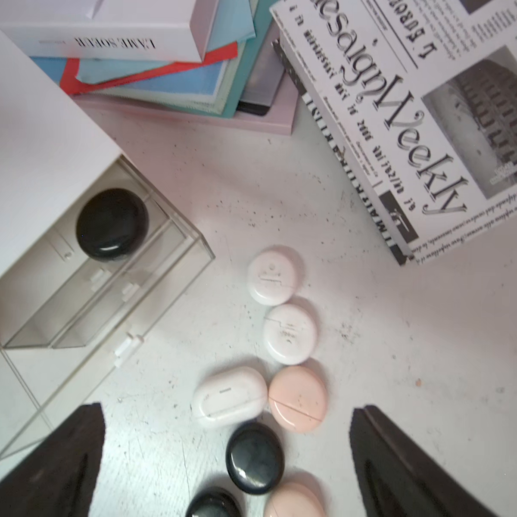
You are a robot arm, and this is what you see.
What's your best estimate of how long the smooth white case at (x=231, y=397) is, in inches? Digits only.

2.6

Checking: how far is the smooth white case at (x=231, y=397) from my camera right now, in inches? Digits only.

9.7

